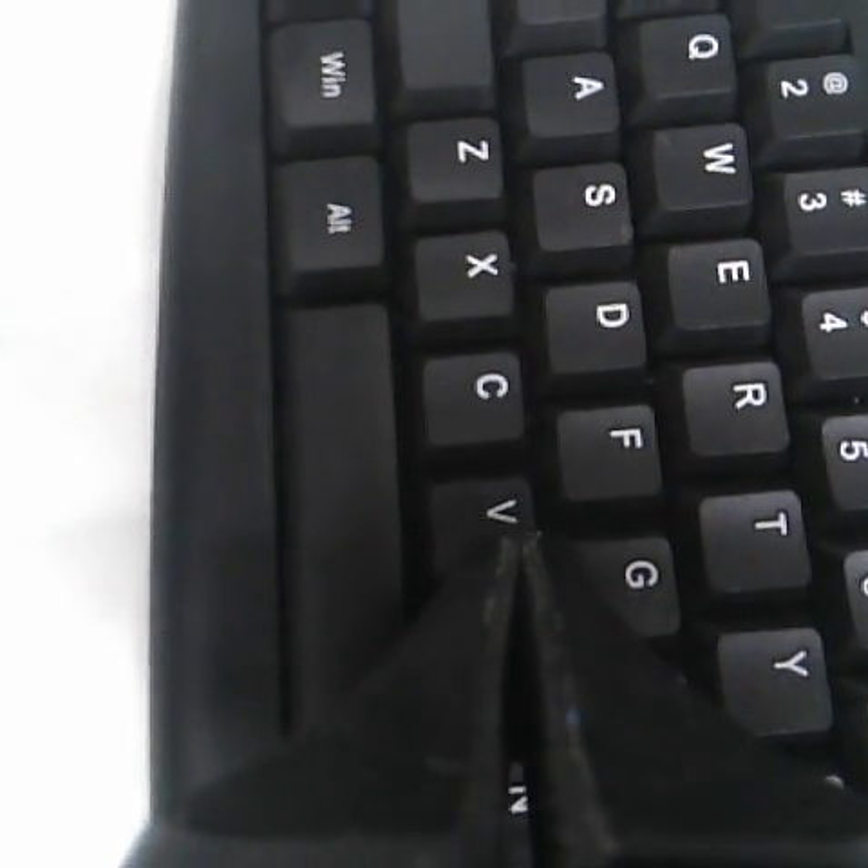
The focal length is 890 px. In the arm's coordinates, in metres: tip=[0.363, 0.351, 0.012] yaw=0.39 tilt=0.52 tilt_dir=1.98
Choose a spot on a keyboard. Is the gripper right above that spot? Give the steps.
Keyboard: at (698, 290)
Where the gripper would land: (517, 643)
Offset right in the image ≈ 0.026 m
Offset up in the image ≈ 0.052 m
Image right, in the arm's axes = (cos(yaw), sin(yaw)) = (cos(0.39), sin(0.39)) = (0.925, 0.380)
Image up, in the arm's axes = (-sin(yaw), cos(yaw)) = (-0.380, 0.925)
Move = offset right * image right + offset up * image up = 0.026 * (0.925, 0.380) + 0.052 * (-0.380, 0.925) = (0.004, 0.058) m
Target = tip + move = (0.363, 0.351) + (0.004, 0.058) = (0.367, 0.409) m
Length of the move = sqrt(0.004^2 + 0.058^2) = 0.058 m
Lined up (within 0.02 m)? 0.058 >= 0.02, so no
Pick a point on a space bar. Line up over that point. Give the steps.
Space bar: at (337, 415)
Where the gripper would land: (517, 643)
Offset right in the image ≈ -0.028 m
Offset up in the image ≈ 0.032 m
Image right, in the arm's axes = (cos(yaw), sin(yaw)) = (cos(0.39), sin(0.39)) = (0.925, 0.380)
Image up, in the arm's axes = (-sin(yaw), cos(yaw)) = (-0.380, 0.925)
Move = offset right * image right + offset up * image up = -0.028 * (0.925, 0.380) + 0.032 * (-0.380, 0.925) = (-0.038, 0.019) m
Target = tip + move = (0.363, 0.351) + (-0.038, 0.019) = (0.325, 0.370) m
Length of the move = sqrt((-0.038)^2 + 0.019^2) = 0.042 m
Lined up before the move (within 0.02 m)? 0.042 >= 0.02, so no
